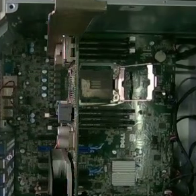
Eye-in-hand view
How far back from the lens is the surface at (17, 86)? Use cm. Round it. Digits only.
46
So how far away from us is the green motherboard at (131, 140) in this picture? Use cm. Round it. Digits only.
49
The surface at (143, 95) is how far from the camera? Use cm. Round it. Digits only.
49
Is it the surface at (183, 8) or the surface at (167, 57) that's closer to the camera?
surface at (183, 8)
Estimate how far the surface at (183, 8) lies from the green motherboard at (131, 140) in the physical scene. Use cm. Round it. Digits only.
23
